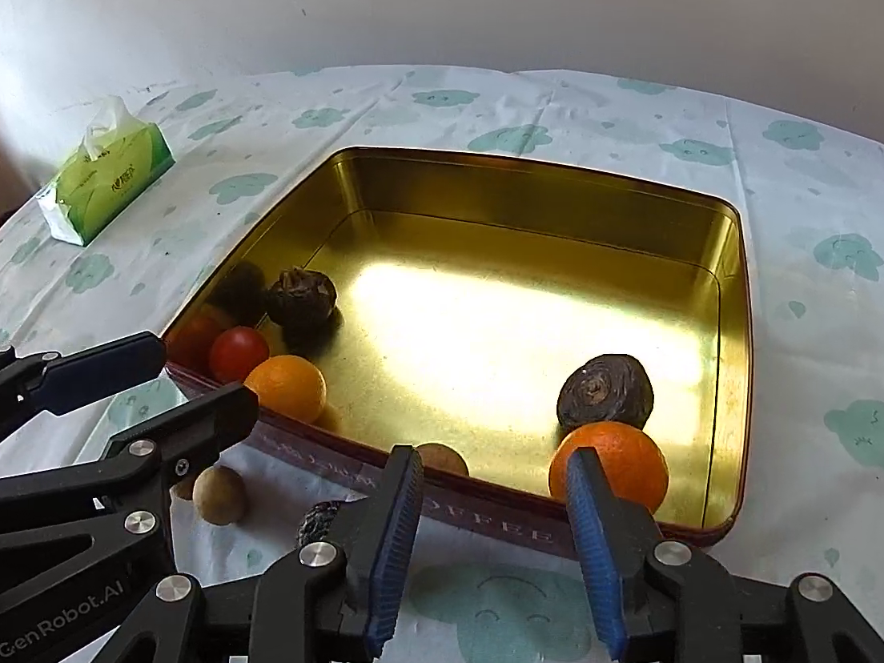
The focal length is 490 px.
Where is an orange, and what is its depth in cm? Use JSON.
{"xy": [636, 464], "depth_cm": 15.1}
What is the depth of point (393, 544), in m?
0.086
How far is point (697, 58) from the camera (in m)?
0.500
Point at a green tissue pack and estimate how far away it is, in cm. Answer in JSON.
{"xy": [124, 154], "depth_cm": 35.0}
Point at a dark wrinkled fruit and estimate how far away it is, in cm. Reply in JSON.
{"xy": [613, 385], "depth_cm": 18.6}
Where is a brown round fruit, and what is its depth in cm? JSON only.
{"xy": [444, 454], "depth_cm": 17.8}
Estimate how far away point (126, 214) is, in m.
0.357
